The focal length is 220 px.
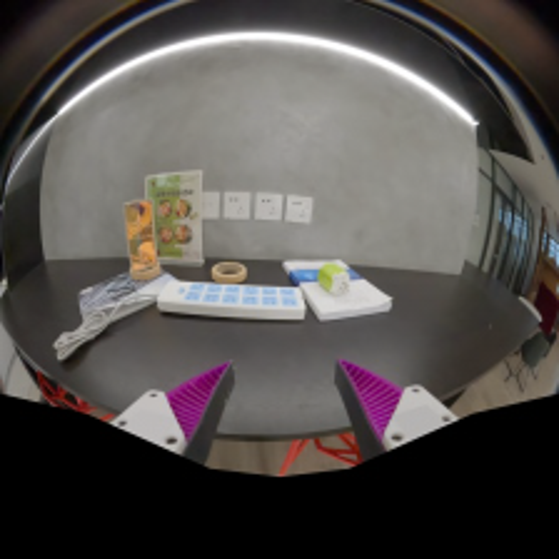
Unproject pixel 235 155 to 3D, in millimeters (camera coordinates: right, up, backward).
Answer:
(-141, 394, -611)

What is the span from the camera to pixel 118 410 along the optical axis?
0.201m

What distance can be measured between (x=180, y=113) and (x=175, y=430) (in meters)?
0.826

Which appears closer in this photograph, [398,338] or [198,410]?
[198,410]

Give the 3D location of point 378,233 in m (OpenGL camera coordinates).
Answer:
(0.375, 0.174, -0.764)

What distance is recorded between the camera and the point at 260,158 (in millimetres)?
623

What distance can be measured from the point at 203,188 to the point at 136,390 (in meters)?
0.616

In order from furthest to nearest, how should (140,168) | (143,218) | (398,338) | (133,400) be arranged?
(140,168) → (143,218) → (398,338) → (133,400)

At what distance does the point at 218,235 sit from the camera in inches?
28.19

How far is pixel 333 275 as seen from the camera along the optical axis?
524 millimetres

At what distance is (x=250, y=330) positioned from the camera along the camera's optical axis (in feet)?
1.386

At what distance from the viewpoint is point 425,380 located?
0.985 feet

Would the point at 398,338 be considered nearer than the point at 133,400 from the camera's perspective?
No

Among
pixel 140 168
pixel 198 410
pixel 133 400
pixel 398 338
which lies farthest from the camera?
pixel 140 168

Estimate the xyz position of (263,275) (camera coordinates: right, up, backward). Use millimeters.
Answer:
(-50, 10, -653)

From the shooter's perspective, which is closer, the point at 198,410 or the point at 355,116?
the point at 198,410

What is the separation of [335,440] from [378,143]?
4.910 feet

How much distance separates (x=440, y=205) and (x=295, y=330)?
2.821 feet

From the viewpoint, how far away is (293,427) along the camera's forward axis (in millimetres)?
238

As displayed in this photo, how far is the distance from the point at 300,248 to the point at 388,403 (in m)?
0.696

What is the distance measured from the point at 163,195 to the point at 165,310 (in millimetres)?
394

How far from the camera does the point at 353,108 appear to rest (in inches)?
21.99

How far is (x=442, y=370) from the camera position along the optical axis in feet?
1.032
